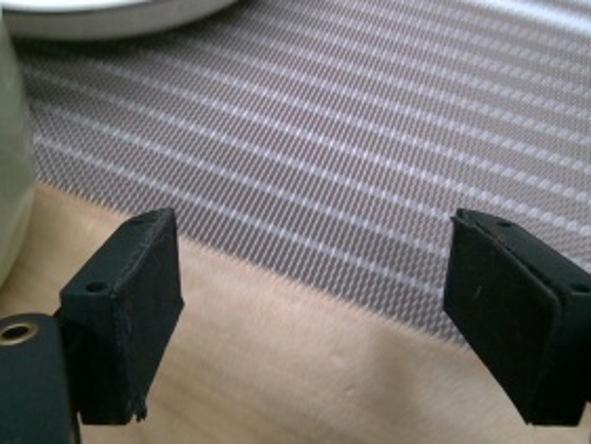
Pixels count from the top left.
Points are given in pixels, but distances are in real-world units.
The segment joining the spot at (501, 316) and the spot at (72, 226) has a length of 11.5 cm.
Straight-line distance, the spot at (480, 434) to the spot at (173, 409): 7.5 cm.
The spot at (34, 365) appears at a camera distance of 5.6 cm.
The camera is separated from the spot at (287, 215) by 13.9 cm.
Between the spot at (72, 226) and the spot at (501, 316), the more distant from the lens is the spot at (72, 226).
